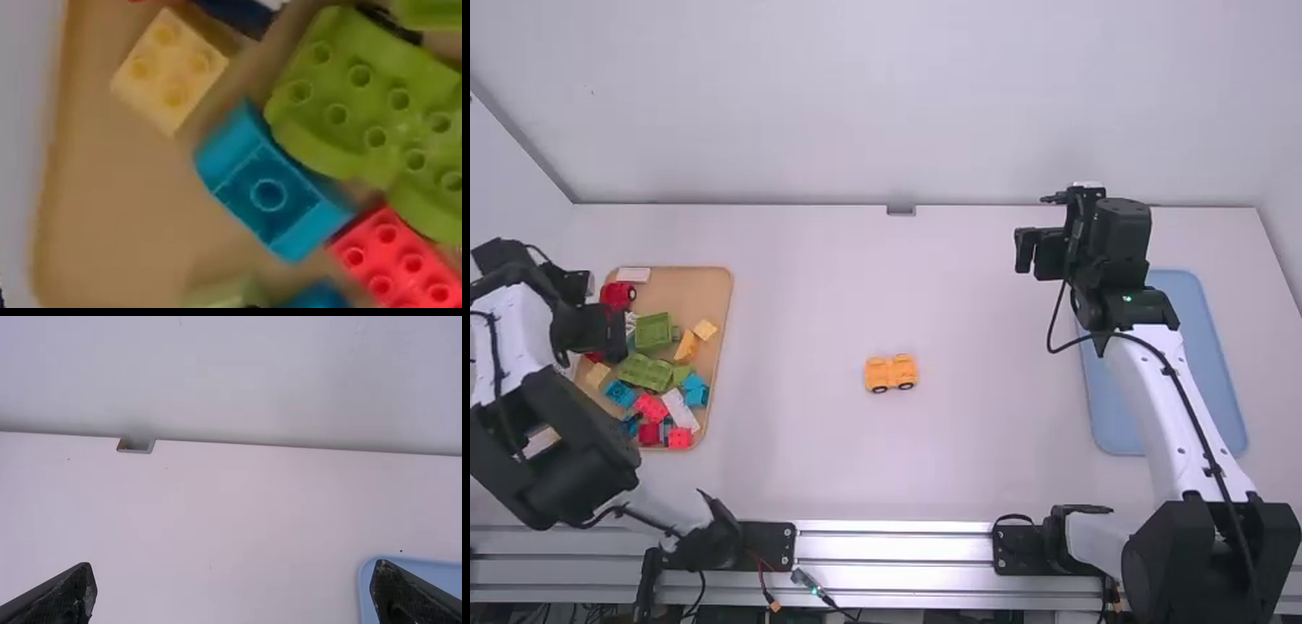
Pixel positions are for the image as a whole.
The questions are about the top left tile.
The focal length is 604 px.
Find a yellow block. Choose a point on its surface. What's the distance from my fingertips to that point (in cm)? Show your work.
Where the fingertips would meet: at (293, 293), depth ~ 9.5 cm
Yellow block: at (173, 71), depth ~ 21.9 cm
Ahead = object depth - fingertip depth = 21.9 - 9.5 = 12.4 cm
Right of the fingertips ~ -4.3 cm
Down from the fingertips ~ -3.6 cm
Distance = sqrt(ahead**2 + right**2 + down**2) = sqrt(12.4**2 + (-4.3)**2 + (-3.6)**2) = 13.6 cm
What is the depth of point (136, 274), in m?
0.27
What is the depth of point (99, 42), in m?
0.24
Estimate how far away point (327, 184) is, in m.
0.22
